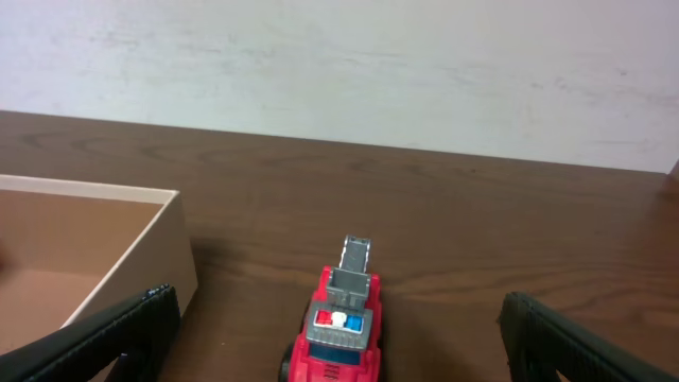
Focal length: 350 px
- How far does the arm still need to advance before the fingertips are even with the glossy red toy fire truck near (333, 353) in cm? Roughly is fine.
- Approximately 8 cm.
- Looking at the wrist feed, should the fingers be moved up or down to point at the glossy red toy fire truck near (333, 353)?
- Down.
